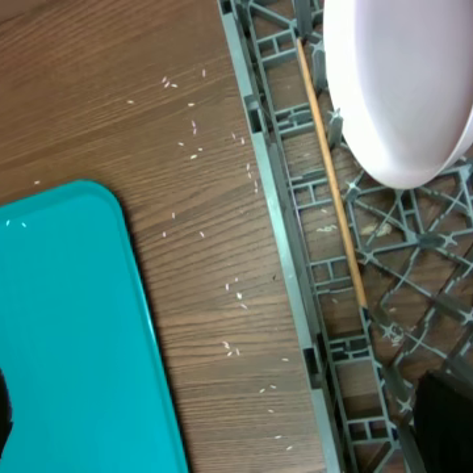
Input: My fingers vs the grey dish rack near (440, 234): how far apart, left to right?
Output: right 192mm
Input: Forward gap along the gripper's pointing direction between gripper tips and the grey dish rack?
Output: about 255mm
Input: How much do the fingers need to go left or right to get in line with the teal tray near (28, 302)?
Output: left 209mm
Input: wrist cam: the wooden stick above or below the jaws' center line, how far
Output: up 55mm
Input: After going 500mm forward, am I still short of the wooden stick?
Output: no
Input: Left of the end effector or right of it, where's the wooden stick?
Output: right
